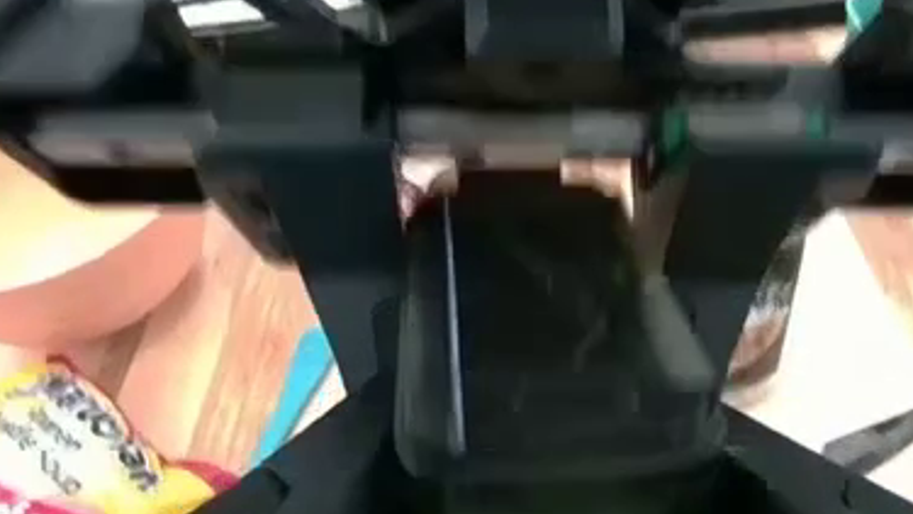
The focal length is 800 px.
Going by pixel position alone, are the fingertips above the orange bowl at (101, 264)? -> no
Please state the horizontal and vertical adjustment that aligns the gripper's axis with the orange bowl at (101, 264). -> left by 160 mm, down by 59 mm
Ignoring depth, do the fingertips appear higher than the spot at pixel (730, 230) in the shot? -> no
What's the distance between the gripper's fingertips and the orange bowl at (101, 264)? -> approximately 274 mm
